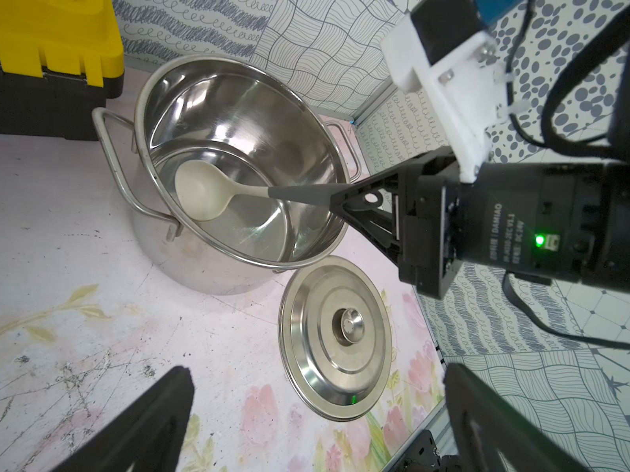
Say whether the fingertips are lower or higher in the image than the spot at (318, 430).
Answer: higher
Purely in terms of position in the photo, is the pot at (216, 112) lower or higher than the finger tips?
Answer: higher
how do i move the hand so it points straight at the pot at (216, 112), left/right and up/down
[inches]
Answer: left 6.0; up 2.2
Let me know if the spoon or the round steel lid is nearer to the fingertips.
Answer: spoon
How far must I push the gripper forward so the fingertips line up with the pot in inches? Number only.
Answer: 14.5
